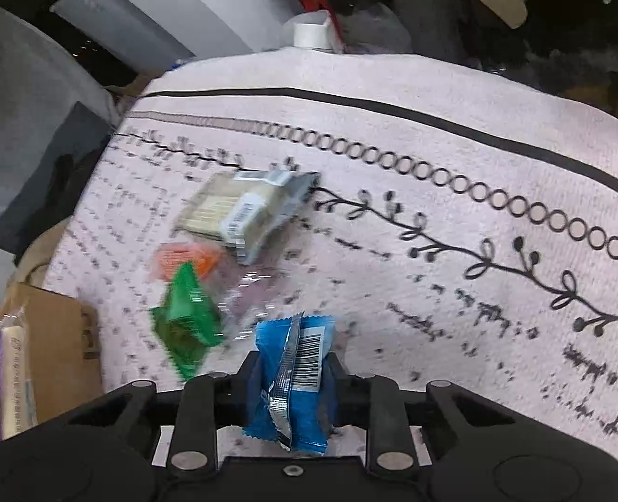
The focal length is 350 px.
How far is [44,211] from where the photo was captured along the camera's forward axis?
124.4cm

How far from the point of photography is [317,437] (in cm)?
11.8

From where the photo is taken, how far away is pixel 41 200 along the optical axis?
1371mm

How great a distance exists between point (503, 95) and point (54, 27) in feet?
6.59

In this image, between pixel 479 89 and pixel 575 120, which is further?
pixel 479 89

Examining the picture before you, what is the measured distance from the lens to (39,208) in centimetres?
130.0

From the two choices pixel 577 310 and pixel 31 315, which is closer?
pixel 577 310

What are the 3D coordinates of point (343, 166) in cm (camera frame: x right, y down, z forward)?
(1.9, -4.8, 19.2)

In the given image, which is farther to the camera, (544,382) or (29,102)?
(29,102)

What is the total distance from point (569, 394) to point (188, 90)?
0.39m

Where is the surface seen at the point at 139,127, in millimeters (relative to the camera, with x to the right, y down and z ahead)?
(-199, -151, 362)

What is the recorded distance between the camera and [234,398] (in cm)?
8.9

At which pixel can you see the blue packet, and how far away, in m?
[298, 376], 0.122 m

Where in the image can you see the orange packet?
[185,259]

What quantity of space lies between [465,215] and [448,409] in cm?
10.4

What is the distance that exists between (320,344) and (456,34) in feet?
2.20

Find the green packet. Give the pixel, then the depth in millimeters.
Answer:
(185, 322), 176 millimeters

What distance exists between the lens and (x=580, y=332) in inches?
4.30

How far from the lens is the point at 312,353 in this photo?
128 millimetres

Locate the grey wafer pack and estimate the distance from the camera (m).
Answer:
(246, 210), 0.175 m

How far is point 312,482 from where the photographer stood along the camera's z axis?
50 millimetres
